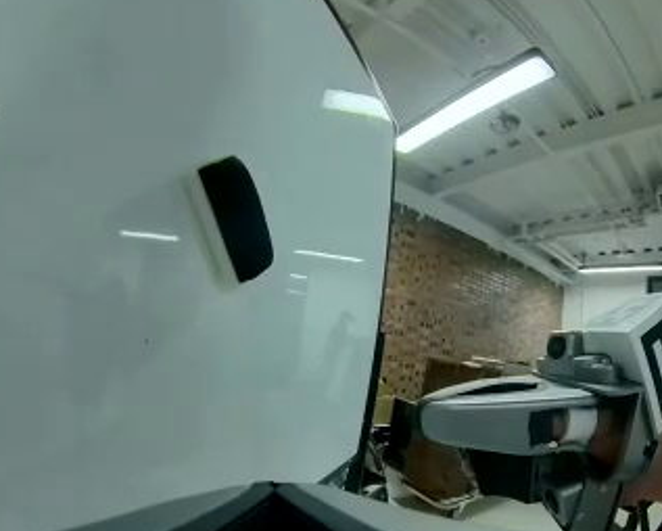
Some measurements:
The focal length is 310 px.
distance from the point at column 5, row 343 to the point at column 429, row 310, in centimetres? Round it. 406 cm
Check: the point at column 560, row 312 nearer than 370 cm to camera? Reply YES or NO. NO
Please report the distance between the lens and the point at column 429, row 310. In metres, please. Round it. 3.89 m
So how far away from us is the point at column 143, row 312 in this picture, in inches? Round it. 9 in
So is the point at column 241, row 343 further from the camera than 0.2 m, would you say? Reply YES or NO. YES
